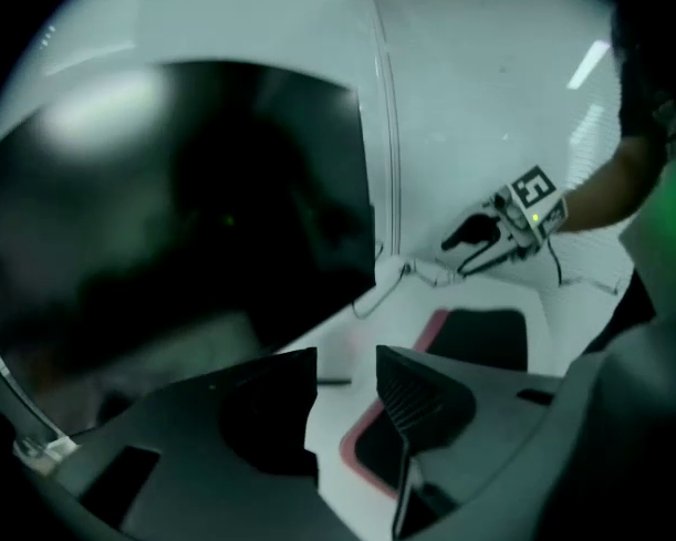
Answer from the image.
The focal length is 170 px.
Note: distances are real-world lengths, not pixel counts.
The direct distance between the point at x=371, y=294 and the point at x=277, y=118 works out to 48cm.
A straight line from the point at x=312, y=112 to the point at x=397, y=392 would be 29cm long.
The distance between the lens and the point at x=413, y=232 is 71cm.
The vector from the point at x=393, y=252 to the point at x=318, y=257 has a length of 64cm.
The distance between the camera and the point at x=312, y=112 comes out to 16cm.
